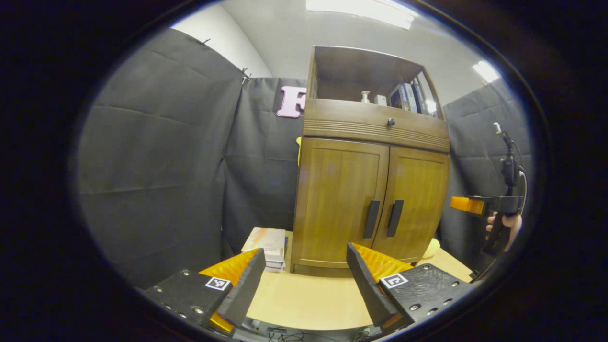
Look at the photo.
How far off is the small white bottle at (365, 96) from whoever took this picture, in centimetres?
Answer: Looks like 68.3 cm.
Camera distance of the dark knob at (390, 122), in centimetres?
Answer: Its depth is about 45.3 cm.
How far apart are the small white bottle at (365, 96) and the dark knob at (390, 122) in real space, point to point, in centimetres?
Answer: Looks like 34.4 cm.
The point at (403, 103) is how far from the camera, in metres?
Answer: The point at (403, 103) sits about 0.567 m away.
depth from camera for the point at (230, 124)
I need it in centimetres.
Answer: 104.8 cm.
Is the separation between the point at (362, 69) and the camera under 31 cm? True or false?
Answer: False
